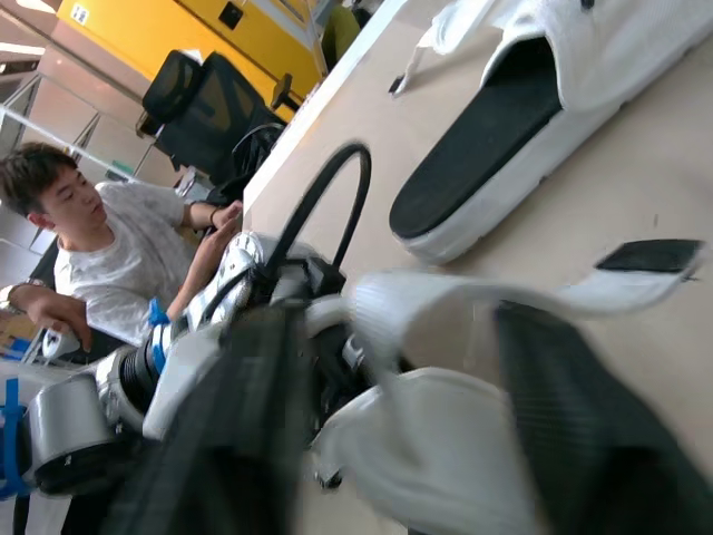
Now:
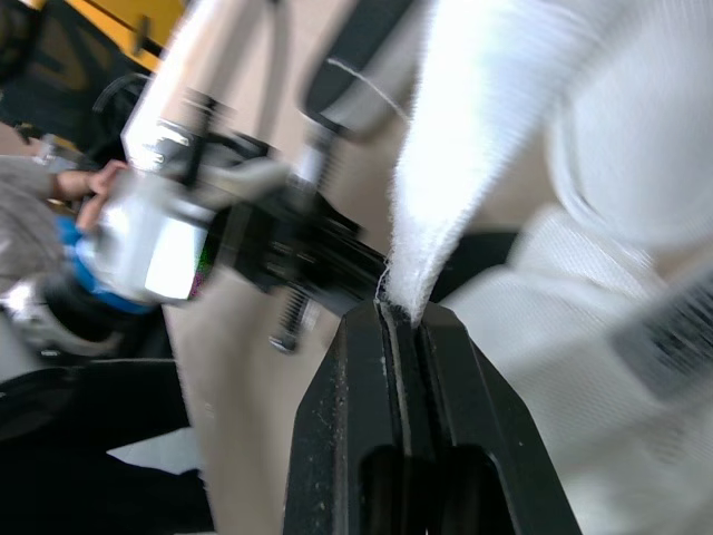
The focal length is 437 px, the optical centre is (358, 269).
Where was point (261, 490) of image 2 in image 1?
out of view
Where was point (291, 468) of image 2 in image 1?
on the gripper
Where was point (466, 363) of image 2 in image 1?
on the gripper
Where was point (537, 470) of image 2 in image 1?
on the gripper
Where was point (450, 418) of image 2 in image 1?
on the gripper
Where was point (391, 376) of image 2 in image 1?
on the gripper
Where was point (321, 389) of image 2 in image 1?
on the gripper
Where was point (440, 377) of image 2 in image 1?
on the gripper
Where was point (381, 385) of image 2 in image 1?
on the gripper
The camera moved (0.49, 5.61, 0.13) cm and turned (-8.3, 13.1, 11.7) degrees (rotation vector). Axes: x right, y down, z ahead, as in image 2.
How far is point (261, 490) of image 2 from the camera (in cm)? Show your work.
In image 1: out of view, so can't triangulate
Depth ≈ 22.4 cm
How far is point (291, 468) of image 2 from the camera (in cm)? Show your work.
In image 1: it moves with the camera, so can't triangulate
Depth ≈ 5.8 cm
